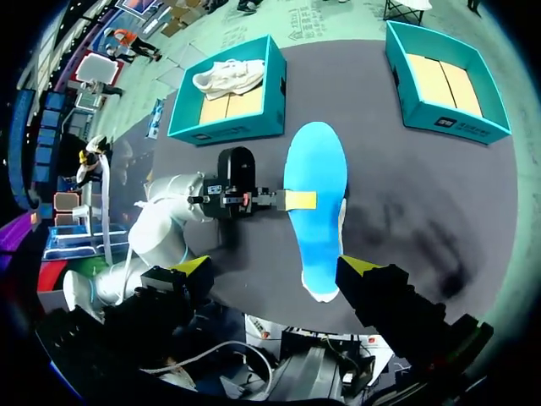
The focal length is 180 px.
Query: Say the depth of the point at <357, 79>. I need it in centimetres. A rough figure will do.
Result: roughly 41 centimetres
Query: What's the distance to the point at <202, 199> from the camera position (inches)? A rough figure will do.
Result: roughly 10 inches
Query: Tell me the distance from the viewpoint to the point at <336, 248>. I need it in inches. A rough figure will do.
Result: roughly 9 inches
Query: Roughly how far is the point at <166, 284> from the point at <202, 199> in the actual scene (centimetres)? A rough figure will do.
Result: roughly 21 centimetres
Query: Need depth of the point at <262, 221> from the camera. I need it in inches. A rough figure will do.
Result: roughly 20 inches
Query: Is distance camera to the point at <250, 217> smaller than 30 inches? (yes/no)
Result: yes
